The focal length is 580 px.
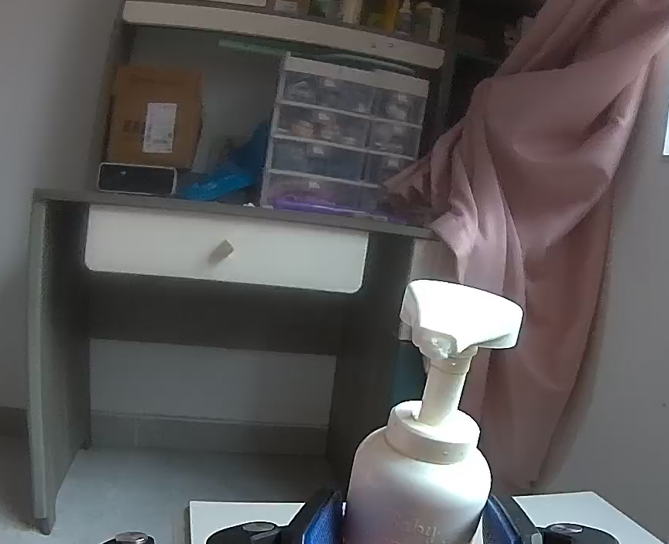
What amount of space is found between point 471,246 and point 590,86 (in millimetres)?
441

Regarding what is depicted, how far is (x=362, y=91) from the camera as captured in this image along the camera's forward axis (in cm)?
146.7

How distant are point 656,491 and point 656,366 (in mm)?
252

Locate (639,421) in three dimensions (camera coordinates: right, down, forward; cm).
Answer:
(61.1, 29.3, 102.5)

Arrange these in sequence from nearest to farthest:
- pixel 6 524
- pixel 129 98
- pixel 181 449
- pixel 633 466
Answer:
pixel 633 466
pixel 6 524
pixel 129 98
pixel 181 449

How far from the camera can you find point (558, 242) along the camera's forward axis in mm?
1220

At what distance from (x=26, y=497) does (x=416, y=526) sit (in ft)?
4.912

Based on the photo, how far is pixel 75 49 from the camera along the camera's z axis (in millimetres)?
1560

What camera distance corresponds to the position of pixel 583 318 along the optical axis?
119.1 centimetres

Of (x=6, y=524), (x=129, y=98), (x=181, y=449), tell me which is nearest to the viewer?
(x=6, y=524)

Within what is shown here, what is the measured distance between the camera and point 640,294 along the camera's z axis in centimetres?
107.1

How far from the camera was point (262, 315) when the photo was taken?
5.672 ft

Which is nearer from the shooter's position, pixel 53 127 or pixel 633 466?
pixel 633 466

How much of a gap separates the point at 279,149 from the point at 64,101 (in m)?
0.728

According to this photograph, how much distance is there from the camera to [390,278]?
1285 millimetres

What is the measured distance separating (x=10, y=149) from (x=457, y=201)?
1324 mm

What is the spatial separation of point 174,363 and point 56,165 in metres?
0.707

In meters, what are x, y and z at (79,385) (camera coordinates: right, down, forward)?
(-0.739, 0.296, 1.524)

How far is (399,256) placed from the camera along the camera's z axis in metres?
1.257

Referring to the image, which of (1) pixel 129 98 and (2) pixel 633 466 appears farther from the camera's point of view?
(1) pixel 129 98

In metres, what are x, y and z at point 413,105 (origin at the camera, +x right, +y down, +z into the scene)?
(0.197, -0.446, 1.496)

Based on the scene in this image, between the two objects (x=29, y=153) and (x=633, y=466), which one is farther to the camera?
(x=29, y=153)

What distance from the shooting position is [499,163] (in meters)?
1.284
